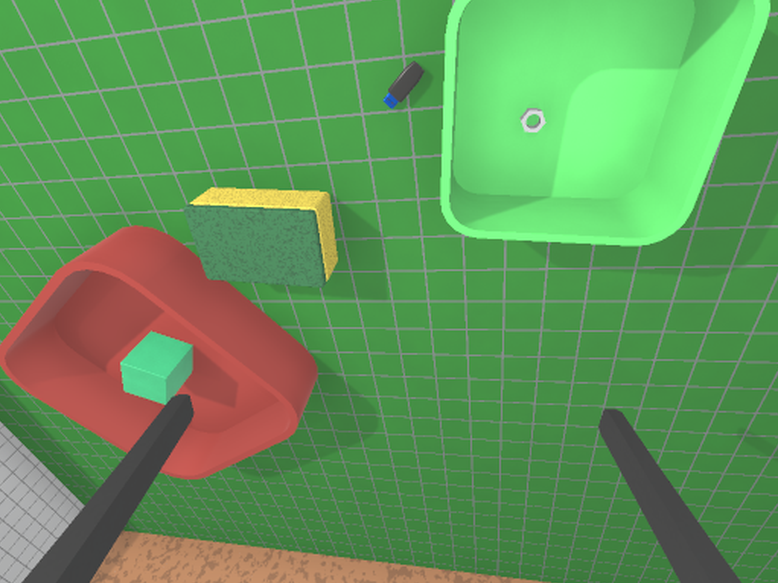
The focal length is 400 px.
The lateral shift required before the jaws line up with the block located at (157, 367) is 9.2 inches left.
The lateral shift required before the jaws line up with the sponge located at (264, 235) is 3.9 inches left.
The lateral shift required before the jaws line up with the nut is 3.2 inches right.
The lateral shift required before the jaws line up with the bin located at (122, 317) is 11.2 inches left.
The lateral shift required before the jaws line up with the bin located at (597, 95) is 4.5 inches right.
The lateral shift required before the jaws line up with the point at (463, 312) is 2.0 inches right.
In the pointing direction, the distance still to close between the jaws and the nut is 7.3 inches.
